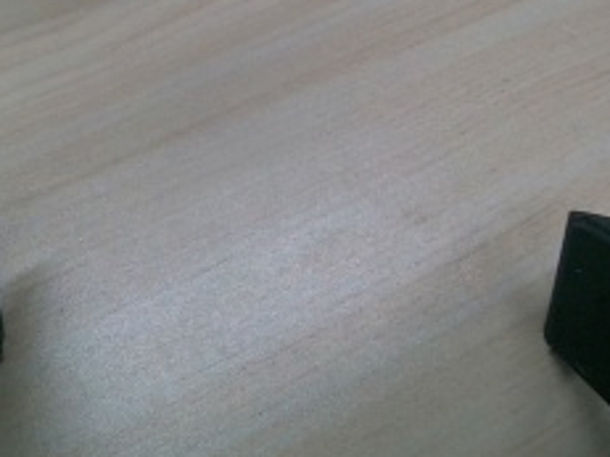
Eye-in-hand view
Prompt: Tell me how far into the scene the spot at pixel (x=363, y=165) sits, measured from the camera. Answer in centimeters. Answer in JSON.
Response: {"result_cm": 11.6}

Prompt: At what distance from the camera does the spot at pixel (x=458, y=344) appear? Answer in centimeters. Answer in JSON.
Response: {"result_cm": 10.4}

Prompt: Tell me the distance between the camera and the spot at pixel (x=471, y=363). Answer in centimeters. Answer in JSON.
Response: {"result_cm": 10.3}

Prompt: Can you tell how far the spot at pixel (x=600, y=62) is from the camera? Answer in centimeters. Answer in JSON.
Response: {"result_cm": 13.7}

